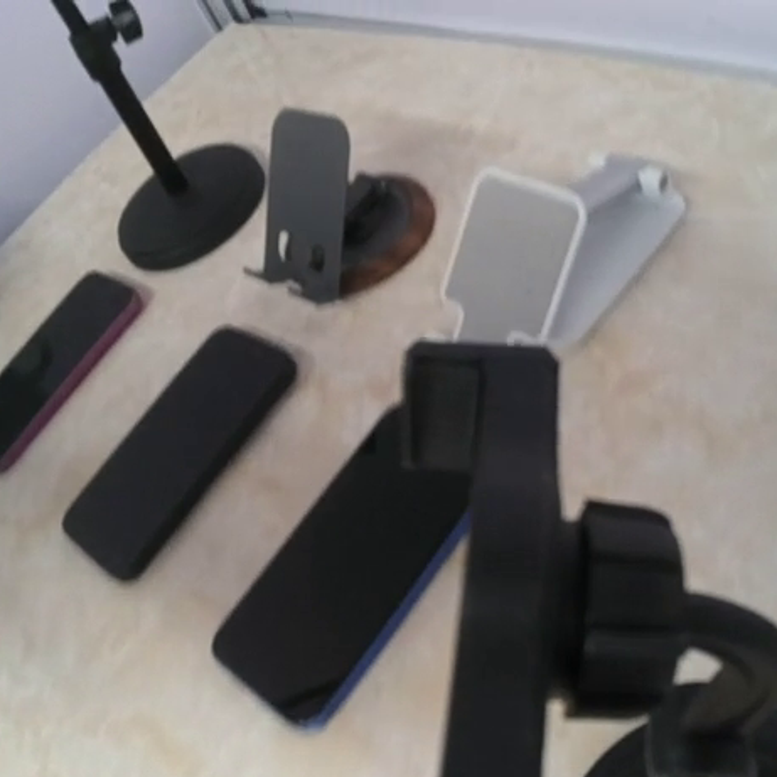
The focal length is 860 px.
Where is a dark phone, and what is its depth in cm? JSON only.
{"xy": [152, 481], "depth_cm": 43.7}
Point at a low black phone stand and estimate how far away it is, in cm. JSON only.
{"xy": [339, 235], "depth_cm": 45.1}
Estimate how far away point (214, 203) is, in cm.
55.4
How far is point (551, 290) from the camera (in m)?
0.37
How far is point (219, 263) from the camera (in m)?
0.54
